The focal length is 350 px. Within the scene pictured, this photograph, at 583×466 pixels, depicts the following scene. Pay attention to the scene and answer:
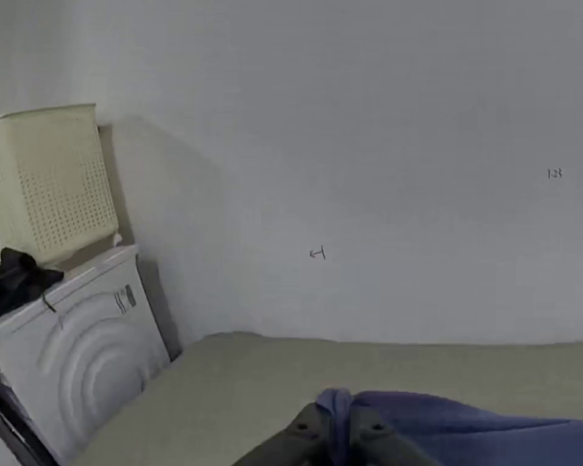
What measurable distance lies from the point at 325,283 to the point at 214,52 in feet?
2.451

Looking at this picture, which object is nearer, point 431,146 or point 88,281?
point 431,146

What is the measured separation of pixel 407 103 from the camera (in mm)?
768

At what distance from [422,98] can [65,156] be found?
1016 millimetres

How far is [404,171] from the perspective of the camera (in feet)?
2.675

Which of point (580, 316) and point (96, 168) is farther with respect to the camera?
point (96, 168)

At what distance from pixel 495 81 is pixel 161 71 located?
951mm

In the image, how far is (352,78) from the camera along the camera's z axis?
800 millimetres

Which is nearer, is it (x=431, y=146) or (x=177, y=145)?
(x=431, y=146)

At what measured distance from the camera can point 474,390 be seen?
65.3 centimetres

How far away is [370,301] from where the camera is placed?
941 mm

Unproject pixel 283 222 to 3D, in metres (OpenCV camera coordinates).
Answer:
(-0.022, -0.029, 0.977)

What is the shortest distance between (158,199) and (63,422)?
74.9 cm

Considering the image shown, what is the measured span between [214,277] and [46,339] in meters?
0.563

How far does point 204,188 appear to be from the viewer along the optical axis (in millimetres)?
1046

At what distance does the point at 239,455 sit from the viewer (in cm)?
60.7

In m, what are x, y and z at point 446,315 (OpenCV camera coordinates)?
(0.425, 0.226, 0.866)

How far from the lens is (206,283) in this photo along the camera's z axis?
1.146 metres

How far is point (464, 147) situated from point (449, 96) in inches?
5.08

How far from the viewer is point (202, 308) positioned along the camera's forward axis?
1.185m

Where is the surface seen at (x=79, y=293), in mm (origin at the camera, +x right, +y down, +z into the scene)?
(-597, 153, 852)
